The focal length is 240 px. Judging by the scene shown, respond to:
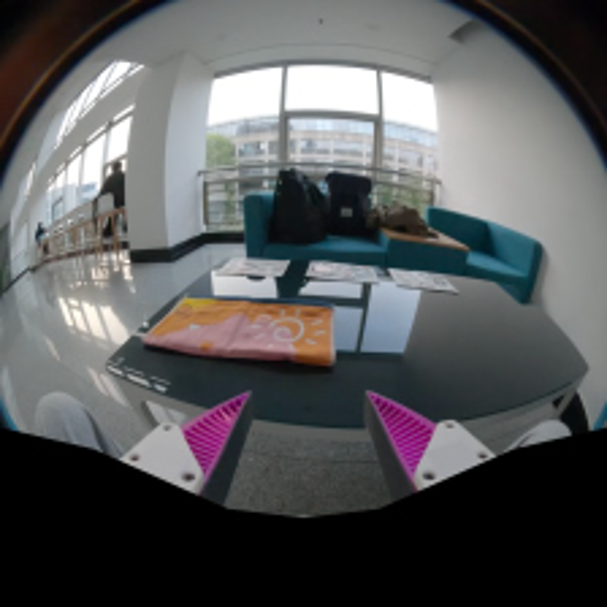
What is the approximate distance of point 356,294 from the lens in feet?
1.883

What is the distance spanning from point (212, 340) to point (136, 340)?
17.4 cm

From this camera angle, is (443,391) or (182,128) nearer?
(443,391)

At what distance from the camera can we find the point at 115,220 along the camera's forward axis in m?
2.485

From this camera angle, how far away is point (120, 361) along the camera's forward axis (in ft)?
1.023

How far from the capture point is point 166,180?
2082 millimetres

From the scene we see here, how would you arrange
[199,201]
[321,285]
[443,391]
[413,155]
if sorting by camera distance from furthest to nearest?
[199,201], [413,155], [321,285], [443,391]

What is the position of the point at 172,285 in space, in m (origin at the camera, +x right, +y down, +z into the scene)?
(-1.115, -0.143, 1.782)

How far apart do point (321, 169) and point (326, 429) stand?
120.91 inches

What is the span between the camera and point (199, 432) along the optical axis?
97mm

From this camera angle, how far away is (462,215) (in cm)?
142.3

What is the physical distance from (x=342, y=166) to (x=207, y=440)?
3151 millimetres

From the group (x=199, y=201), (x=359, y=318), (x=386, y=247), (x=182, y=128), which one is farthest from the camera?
(x=199, y=201)

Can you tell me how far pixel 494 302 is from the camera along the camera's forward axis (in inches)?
22.09

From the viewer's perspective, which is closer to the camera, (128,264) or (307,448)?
(307,448)

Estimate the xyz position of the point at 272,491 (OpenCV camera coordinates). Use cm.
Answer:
(-9.1, 54.5, 51.2)

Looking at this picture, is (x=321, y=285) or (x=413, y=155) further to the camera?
(x=413, y=155)

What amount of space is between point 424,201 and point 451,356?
2.981 meters

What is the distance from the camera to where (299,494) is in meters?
0.509

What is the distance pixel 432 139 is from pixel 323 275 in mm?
3071

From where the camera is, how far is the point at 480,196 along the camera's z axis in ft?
4.949

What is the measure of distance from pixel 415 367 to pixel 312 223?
3.075 ft

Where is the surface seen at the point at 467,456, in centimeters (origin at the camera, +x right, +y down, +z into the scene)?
(6.6, 6.2, 6.1)
